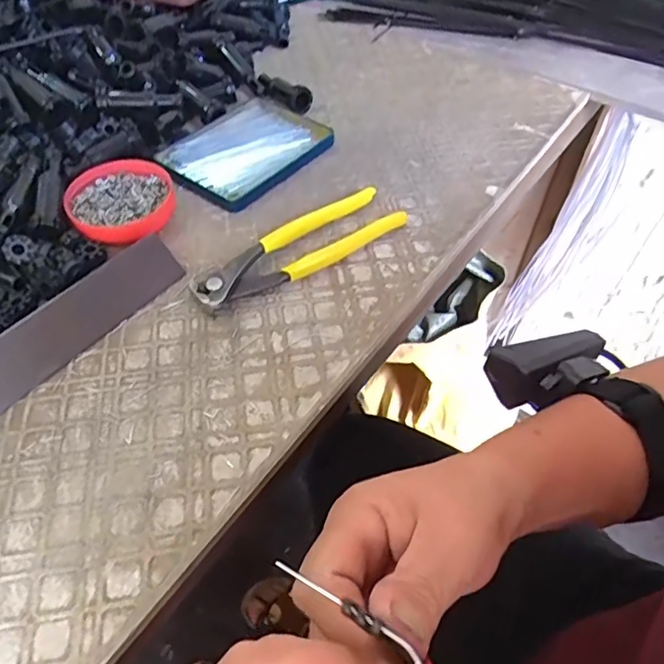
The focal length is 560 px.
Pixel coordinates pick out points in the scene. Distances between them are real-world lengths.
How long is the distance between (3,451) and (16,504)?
3.4cm

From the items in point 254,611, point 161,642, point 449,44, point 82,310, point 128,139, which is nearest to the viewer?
point 82,310

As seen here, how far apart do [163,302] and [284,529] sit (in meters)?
0.761

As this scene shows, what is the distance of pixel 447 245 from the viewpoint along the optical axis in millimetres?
409

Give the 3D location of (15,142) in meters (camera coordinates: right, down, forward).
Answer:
(-0.244, -0.146, 0.432)

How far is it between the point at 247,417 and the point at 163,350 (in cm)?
7.5

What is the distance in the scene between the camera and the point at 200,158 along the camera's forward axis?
1.595 feet

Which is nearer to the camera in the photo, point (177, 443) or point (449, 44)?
point (177, 443)

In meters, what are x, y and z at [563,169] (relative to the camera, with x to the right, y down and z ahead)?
(0.309, -0.217, 0.749)

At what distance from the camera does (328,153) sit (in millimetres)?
490

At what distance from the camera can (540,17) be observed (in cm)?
68.7

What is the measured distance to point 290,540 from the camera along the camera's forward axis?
1036 millimetres

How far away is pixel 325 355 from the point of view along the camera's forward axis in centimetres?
34.9

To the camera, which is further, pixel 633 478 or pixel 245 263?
pixel 245 263

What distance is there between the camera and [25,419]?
0.320 m

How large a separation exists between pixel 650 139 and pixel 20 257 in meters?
0.696

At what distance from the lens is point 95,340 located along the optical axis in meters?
0.359

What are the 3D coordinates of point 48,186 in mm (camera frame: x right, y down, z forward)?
(-206, -106, 408)

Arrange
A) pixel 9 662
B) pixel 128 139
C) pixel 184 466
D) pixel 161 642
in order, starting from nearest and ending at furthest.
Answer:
pixel 9 662, pixel 184 466, pixel 128 139, pixel 161 642

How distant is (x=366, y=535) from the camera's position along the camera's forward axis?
20.9cm

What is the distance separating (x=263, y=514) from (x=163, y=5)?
2.676 feet

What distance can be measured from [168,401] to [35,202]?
19.4 cm
